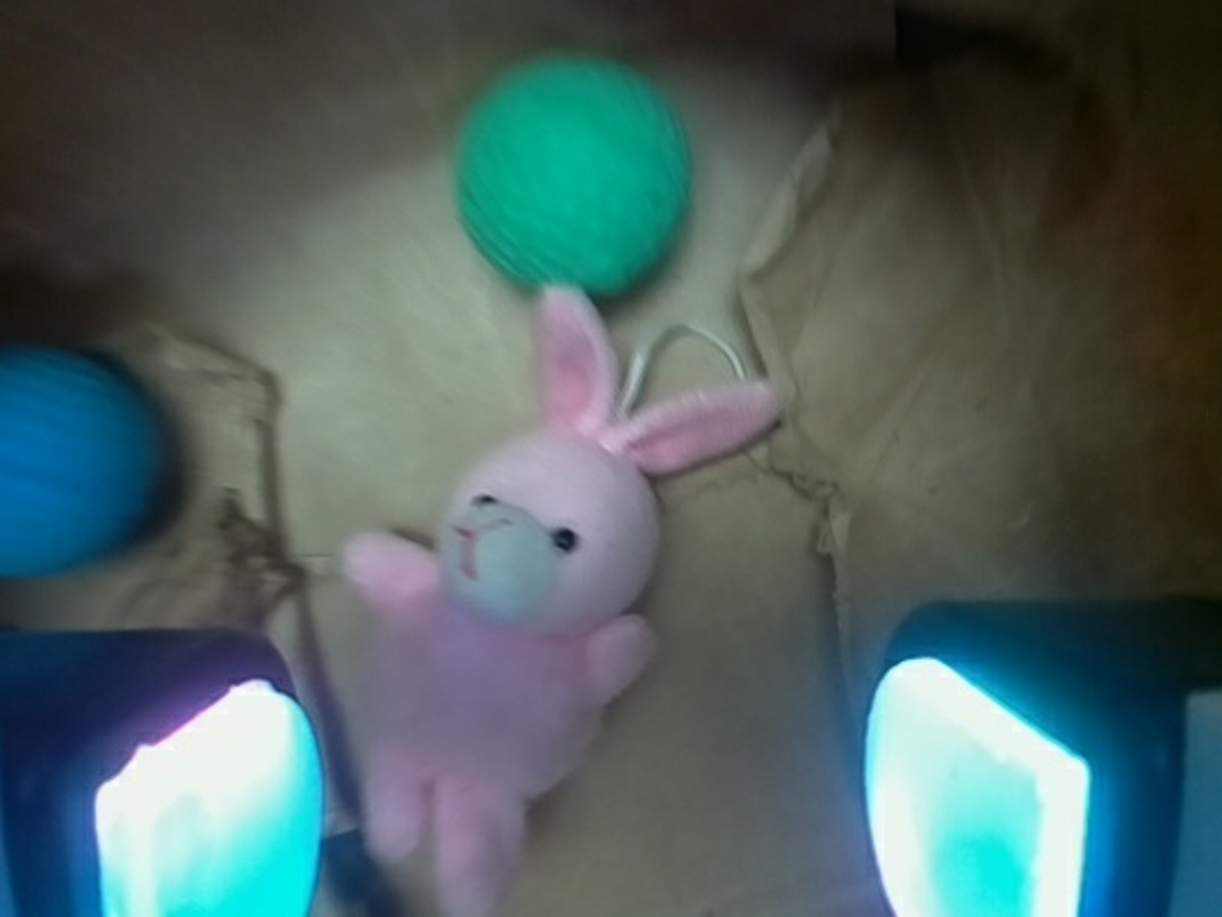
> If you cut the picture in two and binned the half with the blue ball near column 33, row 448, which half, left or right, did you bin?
Left
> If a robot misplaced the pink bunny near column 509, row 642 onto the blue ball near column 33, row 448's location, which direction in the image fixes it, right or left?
Right
